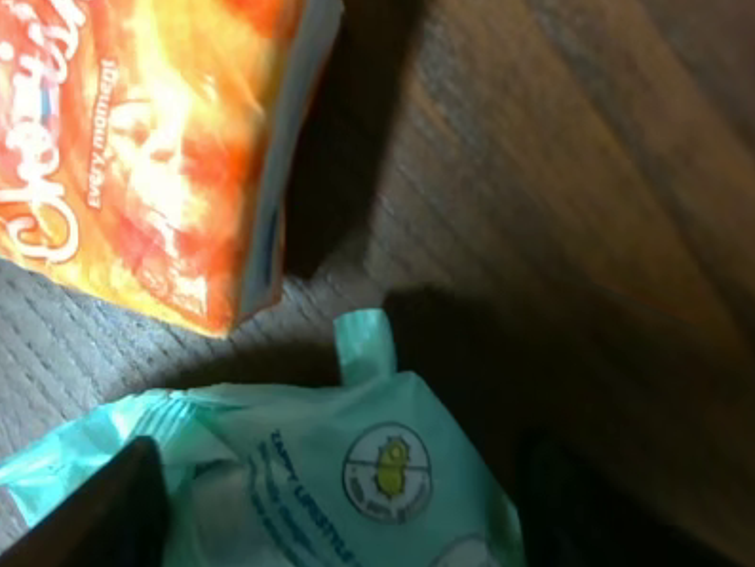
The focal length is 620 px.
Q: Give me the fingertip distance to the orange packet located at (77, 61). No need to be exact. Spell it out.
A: seven centimetres
